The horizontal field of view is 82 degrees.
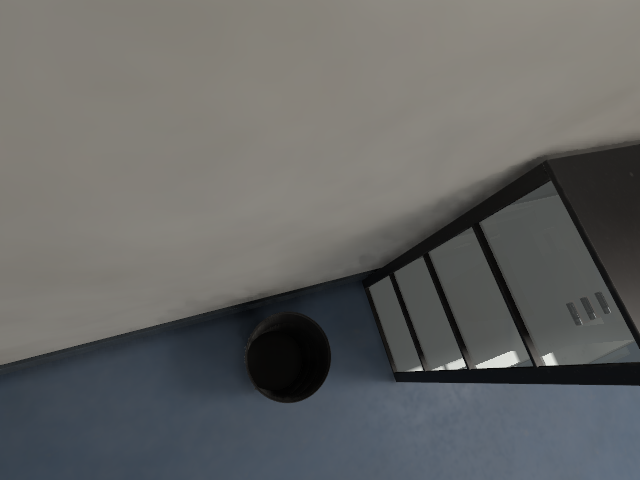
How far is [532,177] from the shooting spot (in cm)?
67.4

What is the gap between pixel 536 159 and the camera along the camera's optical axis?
2.228ft

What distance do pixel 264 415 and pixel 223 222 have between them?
88.9 centimetres

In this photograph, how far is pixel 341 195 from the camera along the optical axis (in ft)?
1.816

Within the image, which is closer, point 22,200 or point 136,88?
point 136,88

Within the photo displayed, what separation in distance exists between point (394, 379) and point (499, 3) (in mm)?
1268

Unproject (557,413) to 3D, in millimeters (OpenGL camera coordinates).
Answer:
(950, -694, -1465)

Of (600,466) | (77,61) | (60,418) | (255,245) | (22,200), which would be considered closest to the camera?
(77,61)

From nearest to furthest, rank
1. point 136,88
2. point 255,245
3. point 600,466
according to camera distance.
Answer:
1. point 136,88
2. point 255,245
3. point 600,466

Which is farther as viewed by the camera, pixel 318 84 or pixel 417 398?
pixel 417 398

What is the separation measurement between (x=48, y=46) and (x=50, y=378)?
118.0cm

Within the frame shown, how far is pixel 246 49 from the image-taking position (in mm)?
247

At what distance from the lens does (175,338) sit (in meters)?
1.187

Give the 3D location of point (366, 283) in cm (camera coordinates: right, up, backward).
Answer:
(17.7, -16.6, -139.7)

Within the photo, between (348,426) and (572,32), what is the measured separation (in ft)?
4.016

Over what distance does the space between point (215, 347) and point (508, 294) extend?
2.930 feet

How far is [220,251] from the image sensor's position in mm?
630

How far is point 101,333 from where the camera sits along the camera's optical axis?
972 millimetres

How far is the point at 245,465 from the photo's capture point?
1.118 m

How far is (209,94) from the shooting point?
0.276 metres

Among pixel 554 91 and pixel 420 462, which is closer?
pixel 554 91

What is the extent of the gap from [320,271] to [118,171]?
78.4cm

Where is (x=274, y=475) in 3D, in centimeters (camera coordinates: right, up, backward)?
(-14.0, -72.6, -112.9)
